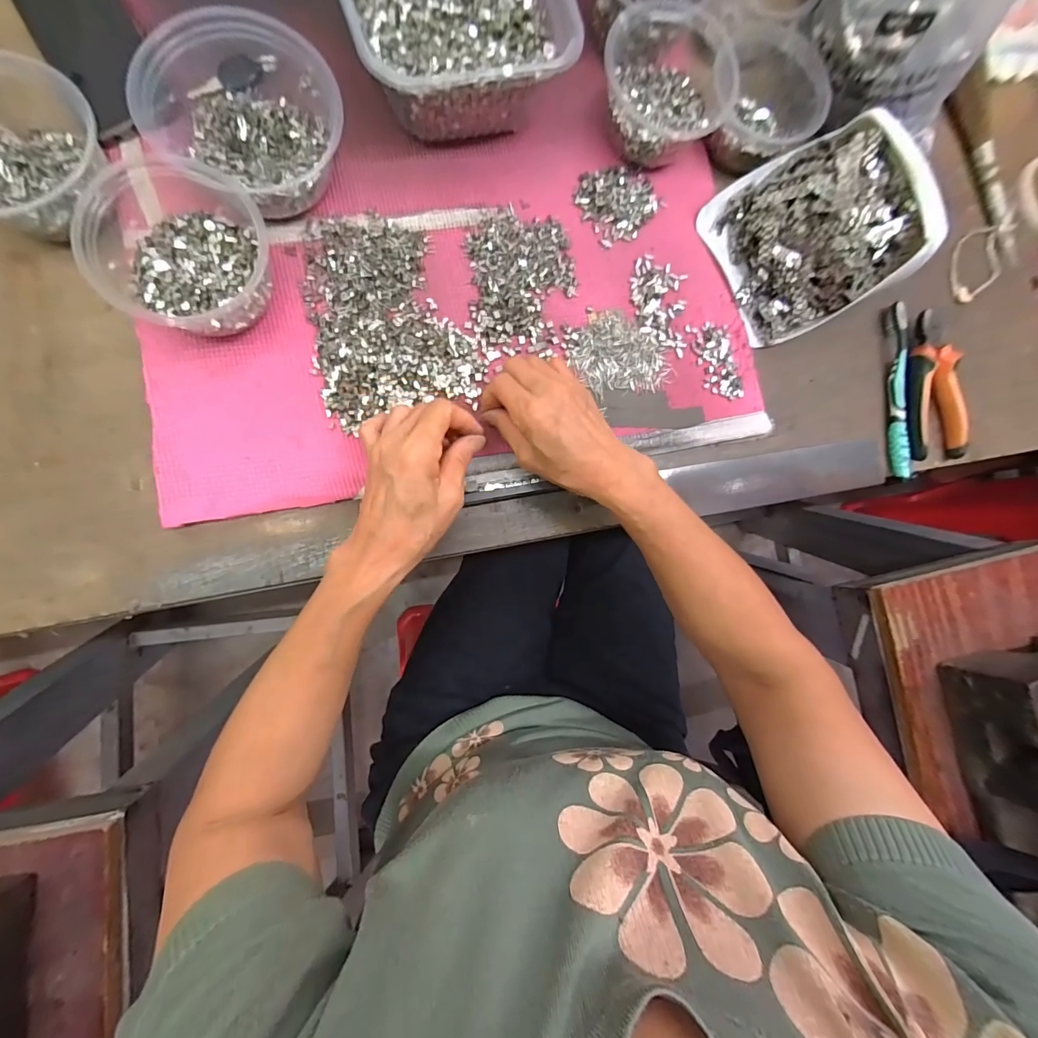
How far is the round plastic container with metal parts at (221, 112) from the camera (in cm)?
33.4
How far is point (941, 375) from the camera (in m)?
0.443
